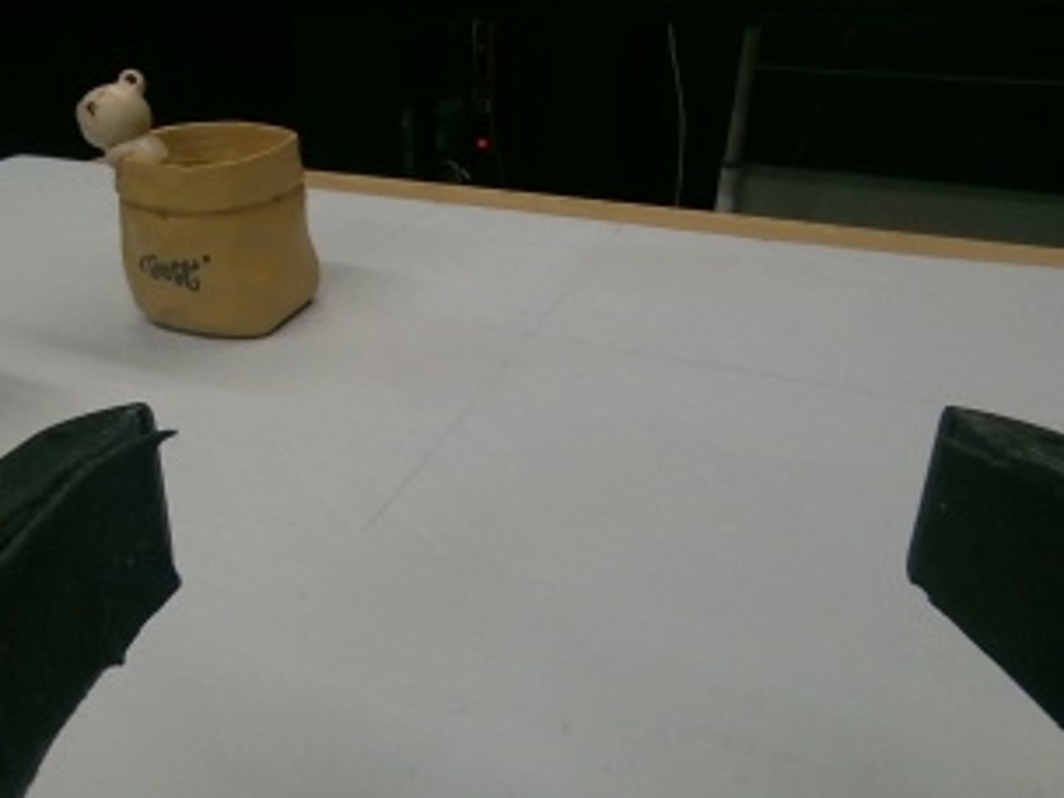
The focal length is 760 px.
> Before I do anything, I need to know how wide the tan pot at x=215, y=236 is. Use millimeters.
~76 millimeters
